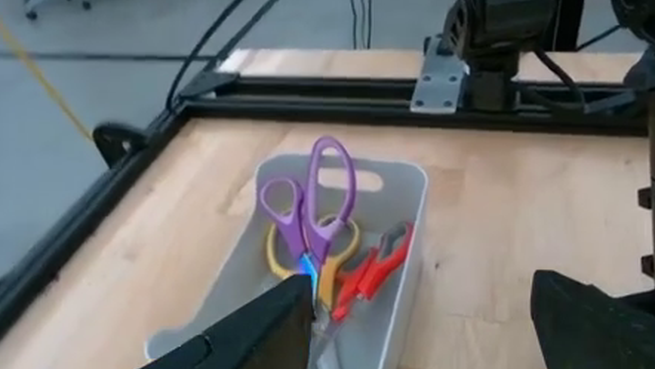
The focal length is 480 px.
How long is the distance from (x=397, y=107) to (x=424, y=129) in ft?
0.13

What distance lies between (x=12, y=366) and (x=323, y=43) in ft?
8.16

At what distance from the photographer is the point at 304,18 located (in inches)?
117.57

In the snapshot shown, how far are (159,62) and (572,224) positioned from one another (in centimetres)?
280.8

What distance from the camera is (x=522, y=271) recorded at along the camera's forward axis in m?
0.36

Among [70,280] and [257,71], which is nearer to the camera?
[70,280]

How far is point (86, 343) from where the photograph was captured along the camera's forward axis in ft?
1.27

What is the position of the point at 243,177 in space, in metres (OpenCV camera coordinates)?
(-0.086, -0.007, 0.512)

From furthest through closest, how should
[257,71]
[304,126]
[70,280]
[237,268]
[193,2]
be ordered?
[193,2] → [257,71] → [304,126] → [70,280] → [237,268]

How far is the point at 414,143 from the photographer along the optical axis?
0.51m

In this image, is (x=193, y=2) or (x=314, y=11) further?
(x=193, y=2)

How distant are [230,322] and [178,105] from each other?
0.57 m

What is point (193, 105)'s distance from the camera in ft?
1.99

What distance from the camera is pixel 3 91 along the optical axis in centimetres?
287.9

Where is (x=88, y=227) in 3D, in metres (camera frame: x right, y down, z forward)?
(-0.229, 0.042, 0.484)

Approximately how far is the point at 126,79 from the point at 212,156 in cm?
246.9

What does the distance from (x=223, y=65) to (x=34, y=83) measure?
2705mm

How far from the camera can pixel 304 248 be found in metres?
0.34

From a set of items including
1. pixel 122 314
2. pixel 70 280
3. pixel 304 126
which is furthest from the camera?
pixel 304 126

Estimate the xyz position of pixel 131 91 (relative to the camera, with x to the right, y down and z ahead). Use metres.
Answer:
(-1.020, -0.487, 2.640)

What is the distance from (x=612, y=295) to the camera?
33.0 centimetres

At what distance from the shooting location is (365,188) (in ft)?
1.27

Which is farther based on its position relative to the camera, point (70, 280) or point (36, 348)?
point (70, 280)
